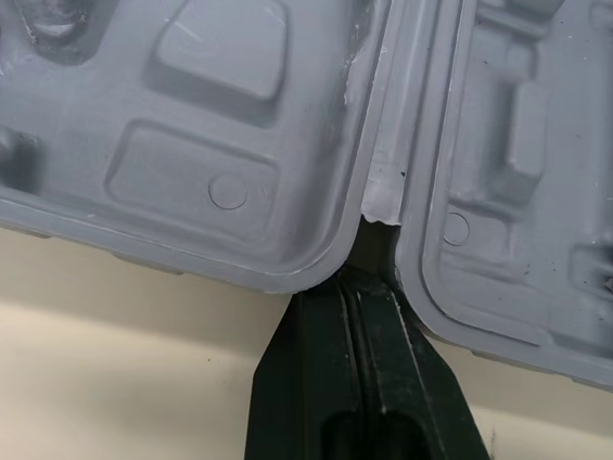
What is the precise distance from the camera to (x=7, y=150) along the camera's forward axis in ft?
0.242

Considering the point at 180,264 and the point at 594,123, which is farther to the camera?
the point at 594,123

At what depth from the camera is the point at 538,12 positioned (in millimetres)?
114

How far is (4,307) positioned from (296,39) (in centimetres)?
8.8

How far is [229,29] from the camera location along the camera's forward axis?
0.314ft

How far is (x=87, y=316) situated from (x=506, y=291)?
94mm

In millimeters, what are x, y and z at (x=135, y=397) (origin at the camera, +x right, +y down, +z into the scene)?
(-37, 36, 90)

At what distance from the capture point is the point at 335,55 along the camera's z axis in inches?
3.98

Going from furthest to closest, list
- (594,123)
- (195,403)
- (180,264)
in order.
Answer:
(594,123), (195,403), (180,264)

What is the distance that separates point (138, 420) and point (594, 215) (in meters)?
0.119

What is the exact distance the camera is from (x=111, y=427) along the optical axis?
88 mm

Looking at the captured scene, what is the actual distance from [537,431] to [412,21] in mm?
101

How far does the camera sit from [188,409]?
91 mm

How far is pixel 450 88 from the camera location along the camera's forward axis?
90mm

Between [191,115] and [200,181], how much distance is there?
0.015 m

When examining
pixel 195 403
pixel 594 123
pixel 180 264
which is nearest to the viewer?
pixel 180 264

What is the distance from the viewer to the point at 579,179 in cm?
10.9

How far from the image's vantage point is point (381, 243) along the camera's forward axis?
85 millimetres

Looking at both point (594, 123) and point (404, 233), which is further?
point (594, 123)

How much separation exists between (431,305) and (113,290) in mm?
67

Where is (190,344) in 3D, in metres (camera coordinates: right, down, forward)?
(-0.026, 0.025, 0.093)

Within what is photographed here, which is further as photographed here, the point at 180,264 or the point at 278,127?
the point at 278,127

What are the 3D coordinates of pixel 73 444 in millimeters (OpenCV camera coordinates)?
(-48, 44, 86)
